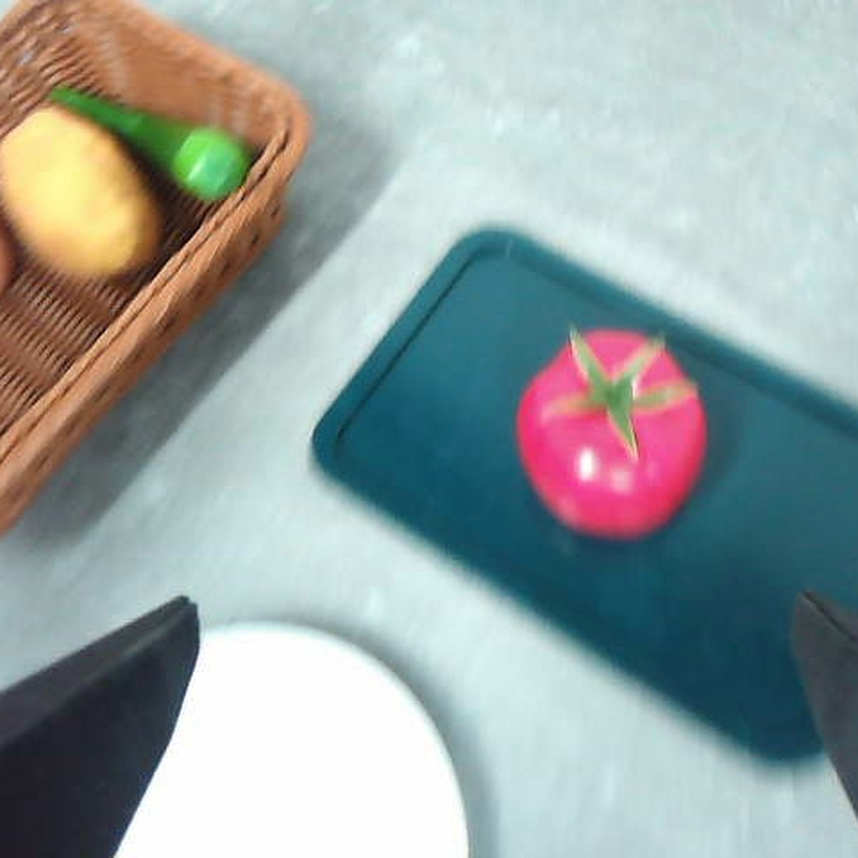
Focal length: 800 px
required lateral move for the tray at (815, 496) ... Right.
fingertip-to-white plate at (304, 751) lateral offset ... Left by 0.081 metres.
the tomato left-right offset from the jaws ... Right by 0.044 metres.
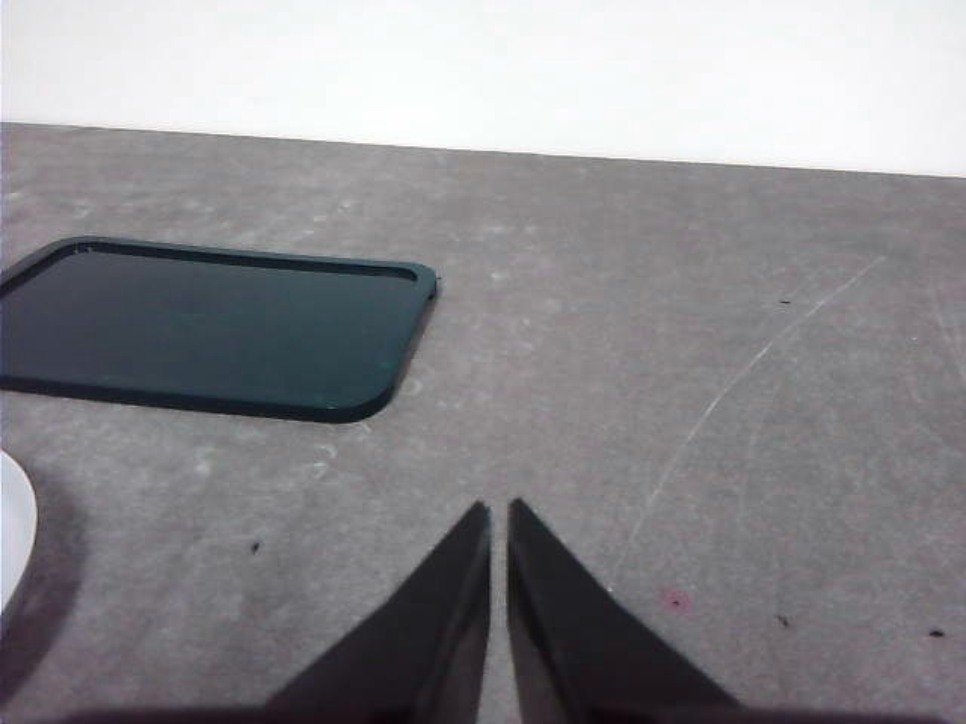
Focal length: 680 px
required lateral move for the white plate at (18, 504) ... Left.
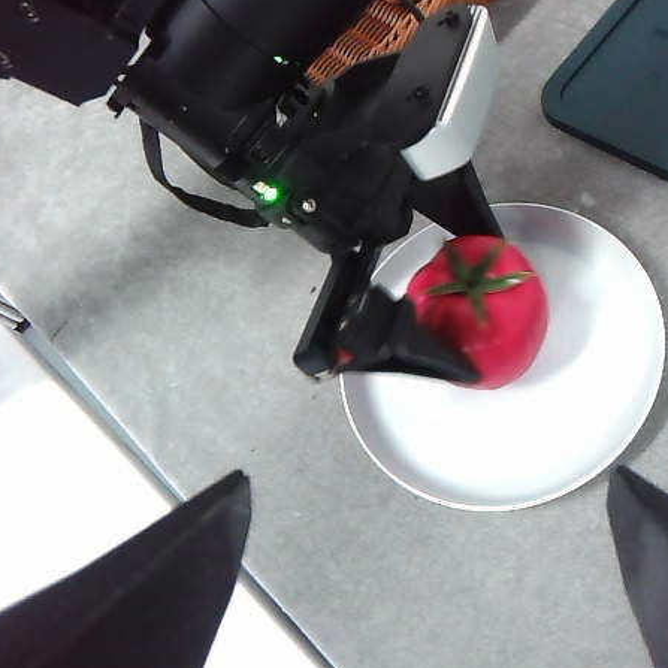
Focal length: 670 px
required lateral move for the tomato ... Right.
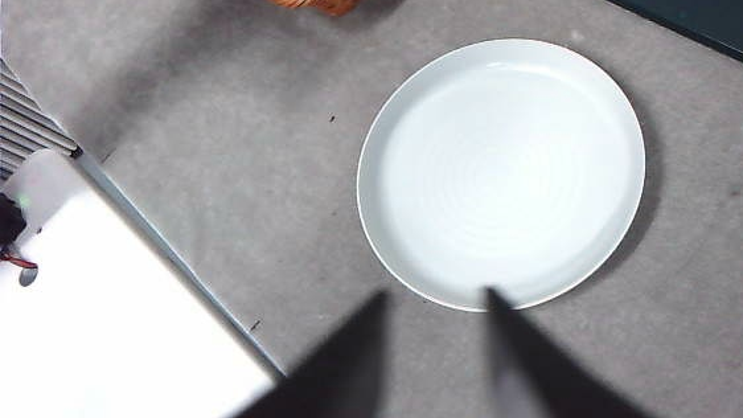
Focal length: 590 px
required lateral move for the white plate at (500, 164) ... Right.
